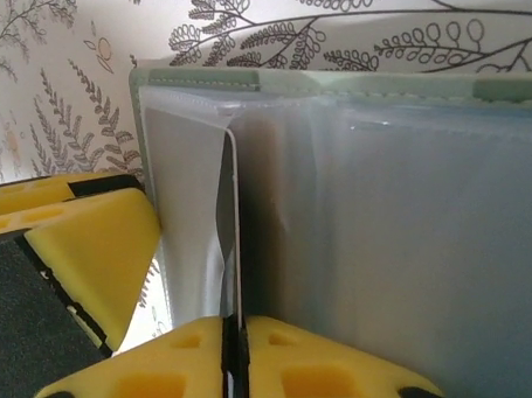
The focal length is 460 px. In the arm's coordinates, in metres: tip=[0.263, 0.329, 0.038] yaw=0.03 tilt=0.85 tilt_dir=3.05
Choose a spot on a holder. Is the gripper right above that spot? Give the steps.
Holder: at (319, 85)
Where the gripper would land: (284, 305)
Gap right in the picture: about 0.001 m
Gap up in the picture: about 0.049 m
Picture right, in the arm's axes = (cos(yaw), sin(yaw)) = (cos(0.03), sin(0.03)) = (1.000, 0.030)
Picture up, in the arm's axes = (-sin(yaw), cos(yaw)) = (-0.030, 1.000)
Move = gap right * picture right + gap up * picture up = 0.001 * (1.000, 0.030) + 0.049 * (-0.030, 1.000) = (0.000, 0.049) m
Target = tip + move = (0.263, 0.329) + (0.000, 0.049) = (0.263, 0.378) m
Distance to move = sqrt(0.000^2 + 0.049^2) = 0.049 m
Lined up (within 0.02 m)? 0.049 >= 0.02, so no
